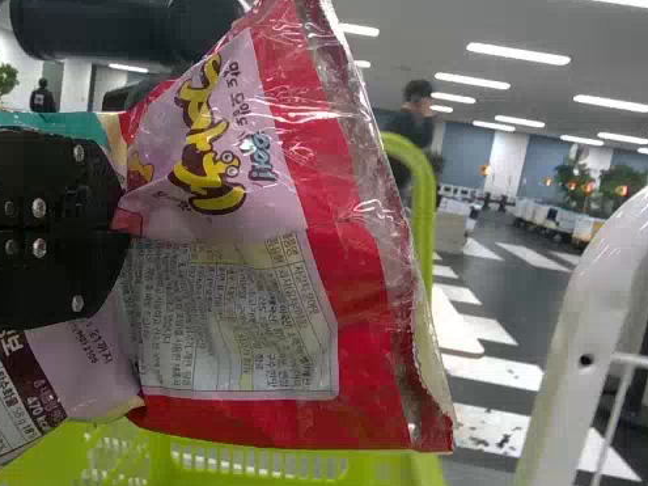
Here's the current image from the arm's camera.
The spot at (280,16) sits 15.7 cm from the camera.
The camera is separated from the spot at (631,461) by 212.8 cm.
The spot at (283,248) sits 14.8 cm from the camera.
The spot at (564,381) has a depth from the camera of 19.1 cm.
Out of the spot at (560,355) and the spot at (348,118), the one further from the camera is the spot at (560,355).
